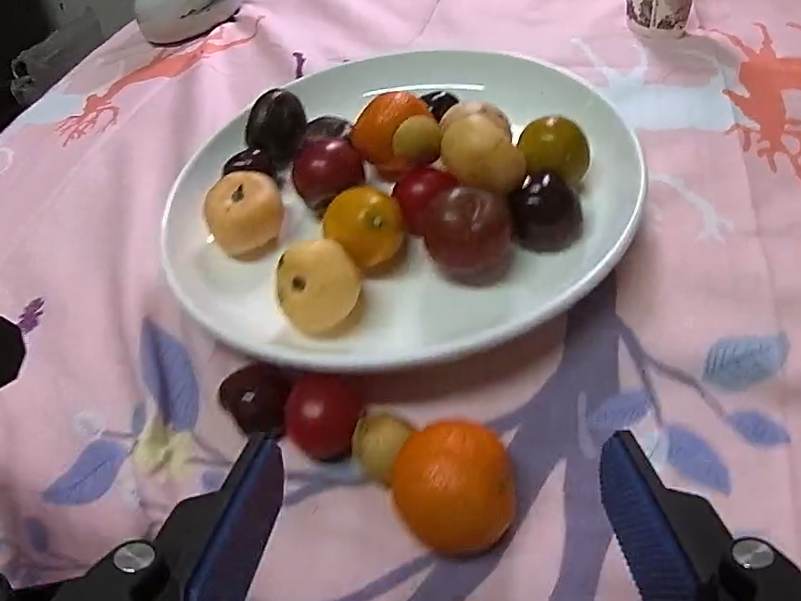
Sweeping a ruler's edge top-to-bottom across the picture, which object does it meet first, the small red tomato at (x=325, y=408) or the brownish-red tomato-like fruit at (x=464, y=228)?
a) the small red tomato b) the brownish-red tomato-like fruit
b) the brownish-red tomato-like fruit

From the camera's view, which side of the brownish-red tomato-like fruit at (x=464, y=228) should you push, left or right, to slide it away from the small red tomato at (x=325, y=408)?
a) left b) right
a) left

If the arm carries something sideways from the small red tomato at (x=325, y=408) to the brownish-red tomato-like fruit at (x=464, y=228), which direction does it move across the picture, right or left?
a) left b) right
b) right

